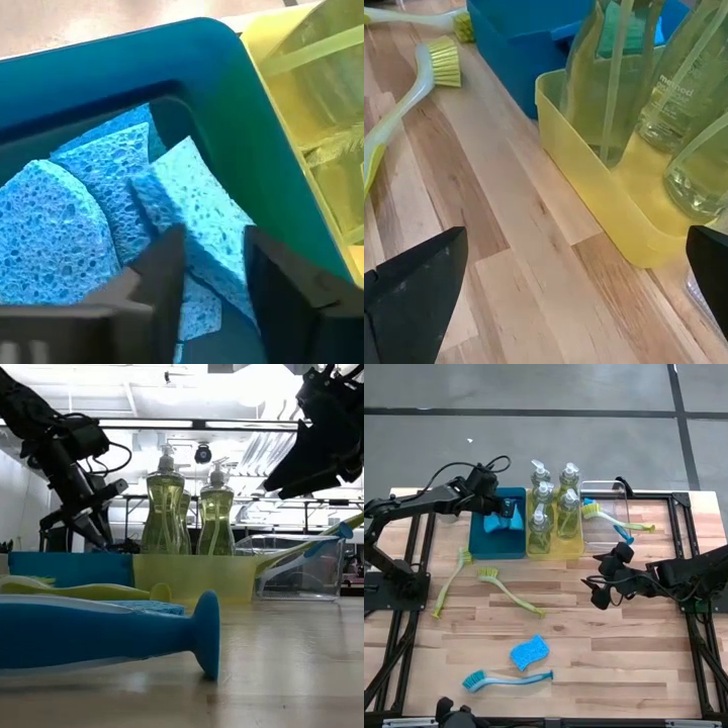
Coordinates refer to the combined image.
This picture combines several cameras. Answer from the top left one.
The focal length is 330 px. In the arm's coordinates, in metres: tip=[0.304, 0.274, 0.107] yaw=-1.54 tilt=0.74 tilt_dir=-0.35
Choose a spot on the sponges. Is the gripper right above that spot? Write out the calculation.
Sponges: at (111, 216)
Going straight down, the gripper lands at: (201, 249)
Offset right in the picture ≈ -0.033 m
Offset up in the picture ≈ 0.016 m
Picture right, in the arm's axes = (cos(yaw), sin(yaw)) = (cos(-1.54), sin(-1.54)) = (0.031, -1.000)
Picture up, in the arm's axes = (-sin(yaw), cos(yaw)) = (1.000, 0.031)
Move = offset right · picture right + offset up · picture up = -0.033 · (0.031, -1.000) + 0.016 · (1.000, 0.031) = (0.015, 0.033) m
New position = tip + move = (0.304, 0.274) + (0.015, 0.033) = (0.319, 0.307) m
Length of the move = √(0.015² + 0.033²) = 0.036 m
Lined up (within 0.02 m)? 0.036 ≥ 0.02, so no
